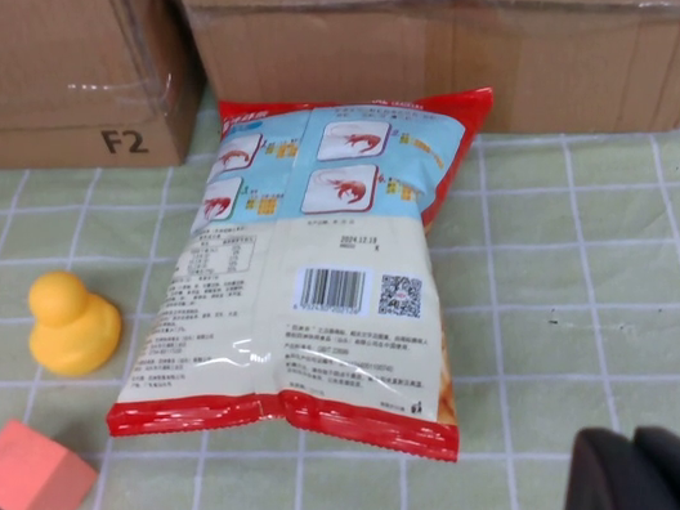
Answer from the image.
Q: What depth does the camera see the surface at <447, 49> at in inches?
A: Roughly 16.8 inches
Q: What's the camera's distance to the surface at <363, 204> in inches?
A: Roughly 14.4 inches
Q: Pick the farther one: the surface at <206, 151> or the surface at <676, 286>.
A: The surface at <206, 151>
